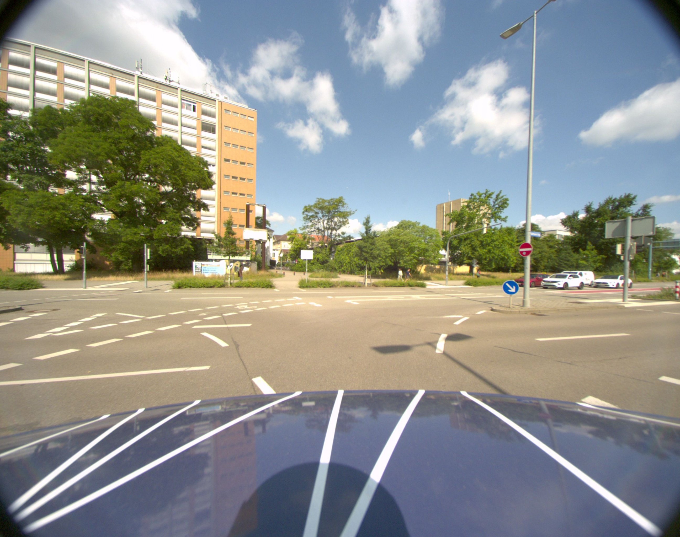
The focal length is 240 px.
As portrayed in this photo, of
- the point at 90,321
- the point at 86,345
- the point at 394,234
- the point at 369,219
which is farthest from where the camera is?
the point at 394,234

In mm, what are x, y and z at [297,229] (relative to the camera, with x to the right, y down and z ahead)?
(-11110, -10551, 60843)

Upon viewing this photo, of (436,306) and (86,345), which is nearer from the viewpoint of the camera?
(86,345)

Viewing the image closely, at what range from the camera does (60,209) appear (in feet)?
67.2

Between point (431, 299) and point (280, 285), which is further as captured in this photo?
point (280, 285)

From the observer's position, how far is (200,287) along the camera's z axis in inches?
743

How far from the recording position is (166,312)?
30.8ft

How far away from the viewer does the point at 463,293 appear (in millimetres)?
17940

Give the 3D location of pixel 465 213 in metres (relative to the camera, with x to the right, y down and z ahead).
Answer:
(19.49, -9.05, 37.65)

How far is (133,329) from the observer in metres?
6.77

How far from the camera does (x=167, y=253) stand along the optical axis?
89.1 ft

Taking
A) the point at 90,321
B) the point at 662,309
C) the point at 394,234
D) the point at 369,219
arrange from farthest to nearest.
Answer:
the point at 394,234
the point at 369,219
the point at 662,309
the point at 90,321

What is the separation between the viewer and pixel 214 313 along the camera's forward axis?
9.13 m

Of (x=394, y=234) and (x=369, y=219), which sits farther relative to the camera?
(x=394, y=234)

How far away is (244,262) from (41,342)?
24.6 m

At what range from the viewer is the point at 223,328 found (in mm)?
6996

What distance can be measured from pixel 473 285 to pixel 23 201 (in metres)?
41.5

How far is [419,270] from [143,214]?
37576 mm

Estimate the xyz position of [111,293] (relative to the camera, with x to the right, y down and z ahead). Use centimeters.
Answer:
(-1544, 151, 1601)

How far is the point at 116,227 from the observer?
23883mm

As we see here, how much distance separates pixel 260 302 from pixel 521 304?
1268 centimetres

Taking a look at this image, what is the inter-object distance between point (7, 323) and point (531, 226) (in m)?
64.1

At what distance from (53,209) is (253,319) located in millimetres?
25407
